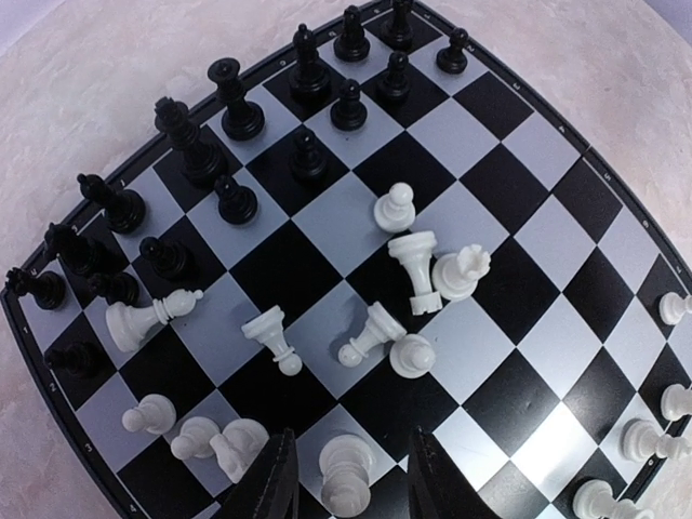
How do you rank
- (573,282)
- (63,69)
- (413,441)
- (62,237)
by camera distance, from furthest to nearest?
(63,69)
(573,282)
(62,237)
(413,441)

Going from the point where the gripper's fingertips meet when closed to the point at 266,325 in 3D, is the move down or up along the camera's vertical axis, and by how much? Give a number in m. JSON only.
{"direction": "up", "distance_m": 0.029}

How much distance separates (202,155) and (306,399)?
0.10 metres

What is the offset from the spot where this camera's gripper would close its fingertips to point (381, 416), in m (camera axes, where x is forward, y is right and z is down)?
(0.035, 0.011, 0.006)

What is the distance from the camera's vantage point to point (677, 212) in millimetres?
172

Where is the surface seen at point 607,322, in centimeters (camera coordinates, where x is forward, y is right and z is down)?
(13.9, 11.3, 2.7)

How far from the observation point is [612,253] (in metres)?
0.15

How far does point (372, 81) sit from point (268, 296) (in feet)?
0.35

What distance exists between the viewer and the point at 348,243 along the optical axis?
0.14 metres

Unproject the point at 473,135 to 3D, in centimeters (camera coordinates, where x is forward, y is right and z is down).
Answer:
(15.9, 5.6, -5.6)

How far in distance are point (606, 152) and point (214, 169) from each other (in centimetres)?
20.7

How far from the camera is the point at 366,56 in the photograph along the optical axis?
0.17m

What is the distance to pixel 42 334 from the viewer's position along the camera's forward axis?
0.13m

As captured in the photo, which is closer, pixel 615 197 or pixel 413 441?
pixel 413 441

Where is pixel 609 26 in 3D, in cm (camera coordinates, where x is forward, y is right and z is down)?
(21.1, 20.6, -18.4)

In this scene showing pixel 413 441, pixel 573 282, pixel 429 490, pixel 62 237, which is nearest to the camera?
pixel 429 490

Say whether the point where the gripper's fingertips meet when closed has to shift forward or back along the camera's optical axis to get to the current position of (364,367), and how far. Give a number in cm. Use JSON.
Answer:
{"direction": "forward", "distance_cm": 4.0}

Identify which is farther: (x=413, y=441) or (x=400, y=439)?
(x=400, y=439)

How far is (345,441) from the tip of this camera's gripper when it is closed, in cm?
3.2

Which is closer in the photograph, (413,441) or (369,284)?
(413,441)

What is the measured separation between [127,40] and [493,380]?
286 millimetres

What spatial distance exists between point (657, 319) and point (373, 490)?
5.94 inches

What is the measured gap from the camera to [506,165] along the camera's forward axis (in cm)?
15.6

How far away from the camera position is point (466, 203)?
15.0 cm

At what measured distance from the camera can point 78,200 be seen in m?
0.17

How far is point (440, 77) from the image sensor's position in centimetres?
16.7

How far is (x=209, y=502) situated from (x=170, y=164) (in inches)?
5.56
